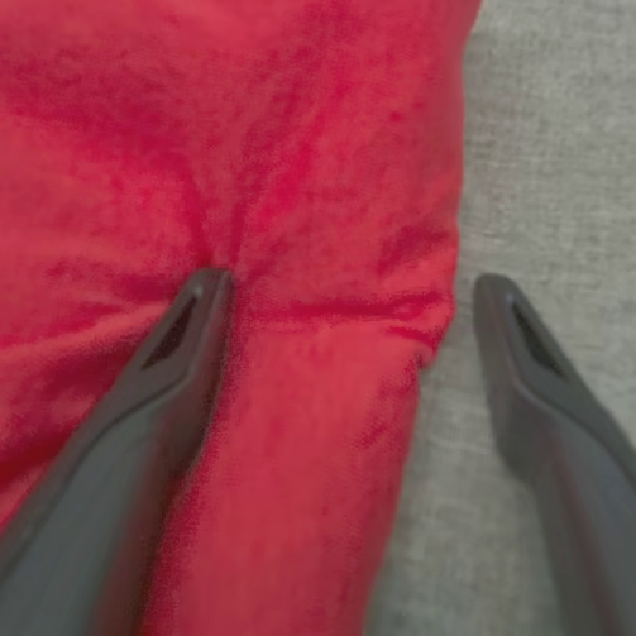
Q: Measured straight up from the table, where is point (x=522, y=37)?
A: around 0.00 metres
